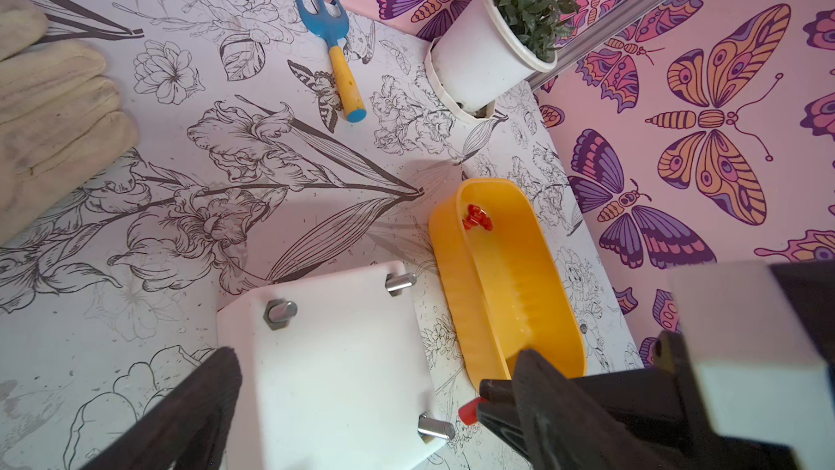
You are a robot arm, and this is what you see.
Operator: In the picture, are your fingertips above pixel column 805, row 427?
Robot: Yes.
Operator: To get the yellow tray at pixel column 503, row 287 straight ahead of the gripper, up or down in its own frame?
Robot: Down.
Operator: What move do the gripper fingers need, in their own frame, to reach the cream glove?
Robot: Left 23.4 cm, then up 2.8 cm, then forward 14.8 cm.
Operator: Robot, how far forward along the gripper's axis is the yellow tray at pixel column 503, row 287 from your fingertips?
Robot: ~27.6 cm.
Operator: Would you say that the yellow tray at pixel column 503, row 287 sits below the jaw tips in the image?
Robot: No.
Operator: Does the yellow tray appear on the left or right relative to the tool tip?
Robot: Right.
